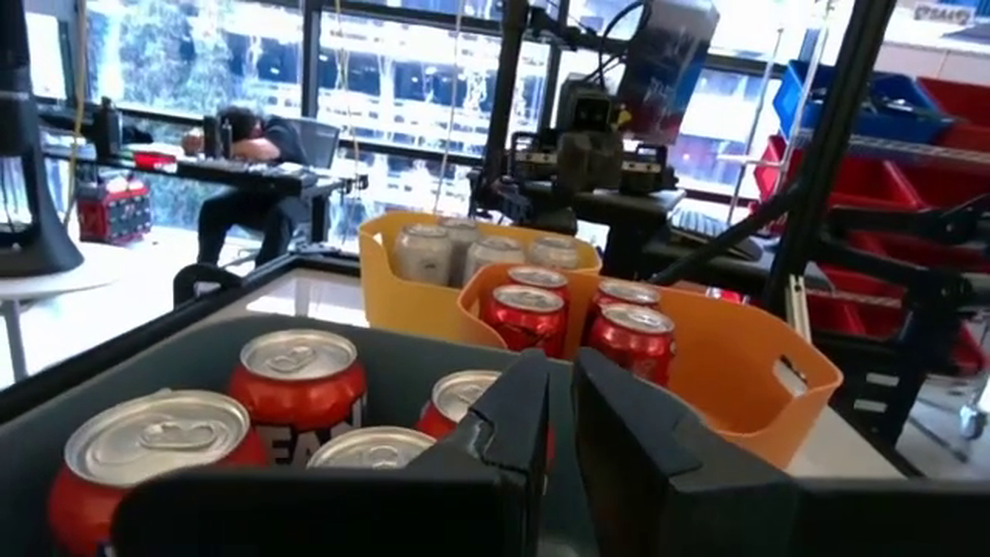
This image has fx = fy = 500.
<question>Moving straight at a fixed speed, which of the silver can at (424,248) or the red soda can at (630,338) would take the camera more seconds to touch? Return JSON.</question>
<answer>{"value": "the silver can"}</answer>
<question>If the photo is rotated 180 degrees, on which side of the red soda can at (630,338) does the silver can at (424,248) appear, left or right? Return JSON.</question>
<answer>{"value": "right"}</answer>
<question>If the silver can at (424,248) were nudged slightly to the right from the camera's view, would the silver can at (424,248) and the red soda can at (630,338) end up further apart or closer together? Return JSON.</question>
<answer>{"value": "closer together"}</answer>
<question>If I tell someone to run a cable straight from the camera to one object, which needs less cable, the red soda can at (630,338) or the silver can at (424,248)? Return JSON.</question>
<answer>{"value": "the red soda can"}</answer>
